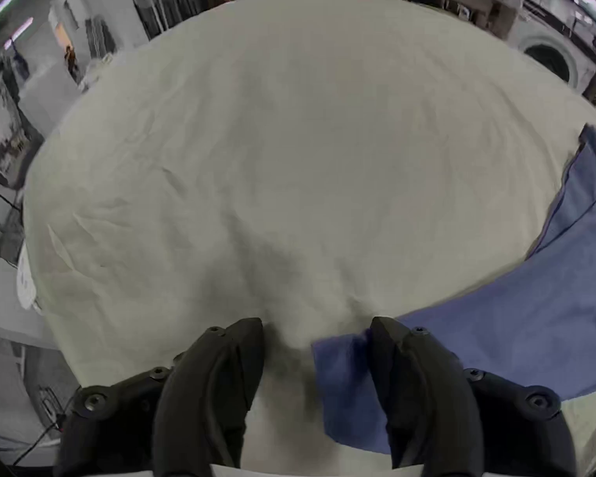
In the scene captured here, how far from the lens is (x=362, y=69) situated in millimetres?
180

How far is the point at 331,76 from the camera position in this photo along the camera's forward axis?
7.09 inches

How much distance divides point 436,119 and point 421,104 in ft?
0.068

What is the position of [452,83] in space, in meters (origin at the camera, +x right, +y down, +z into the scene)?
(0.179, -0.180, 0.174)

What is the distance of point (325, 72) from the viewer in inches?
7.16

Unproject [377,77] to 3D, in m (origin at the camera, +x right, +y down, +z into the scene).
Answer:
(0.078, -0.162, 0.176)

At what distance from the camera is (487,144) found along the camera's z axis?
14.5 centimetres

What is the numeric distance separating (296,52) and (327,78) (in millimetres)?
65

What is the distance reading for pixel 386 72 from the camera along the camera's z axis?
17.7cm

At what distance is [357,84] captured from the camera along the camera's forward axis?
0.175 meters

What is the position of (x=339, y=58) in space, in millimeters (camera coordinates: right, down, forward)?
(42, -196, 187)

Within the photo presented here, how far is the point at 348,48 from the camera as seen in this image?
0.635ft

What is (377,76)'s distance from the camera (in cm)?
17.6

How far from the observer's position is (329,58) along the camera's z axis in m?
0.188
